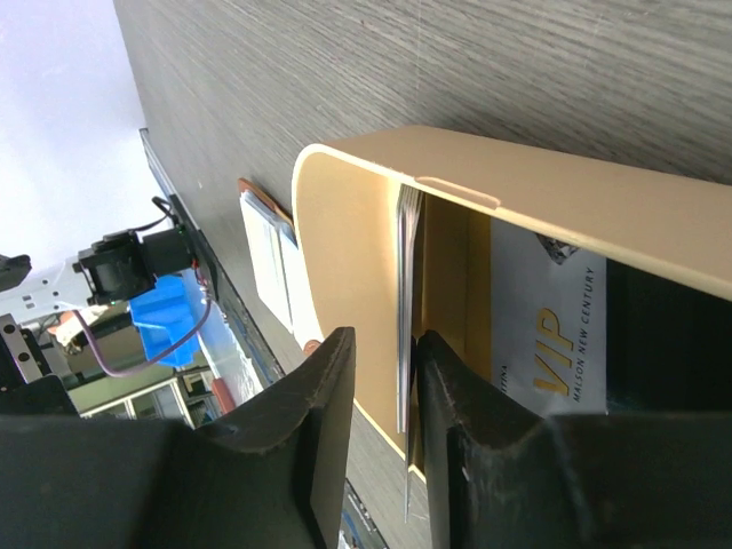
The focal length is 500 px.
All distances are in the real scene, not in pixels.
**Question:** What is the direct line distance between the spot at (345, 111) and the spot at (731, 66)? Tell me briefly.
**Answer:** Straight line: 6 inches.

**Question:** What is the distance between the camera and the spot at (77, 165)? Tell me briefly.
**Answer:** 35 inches or so.

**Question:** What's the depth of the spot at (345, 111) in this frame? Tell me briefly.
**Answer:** It's 8 inches away.

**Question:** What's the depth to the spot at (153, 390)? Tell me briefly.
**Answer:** Maybe 175 inches.

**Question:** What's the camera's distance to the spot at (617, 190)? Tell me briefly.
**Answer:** The depth is 3 inches.

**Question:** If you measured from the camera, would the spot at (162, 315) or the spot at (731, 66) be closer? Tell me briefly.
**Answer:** The spot at (731, 66), it seems.

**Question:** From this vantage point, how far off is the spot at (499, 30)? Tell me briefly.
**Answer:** I'd say 5 inches.

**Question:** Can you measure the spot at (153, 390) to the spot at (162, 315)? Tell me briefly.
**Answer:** My estimate is 150 inches.

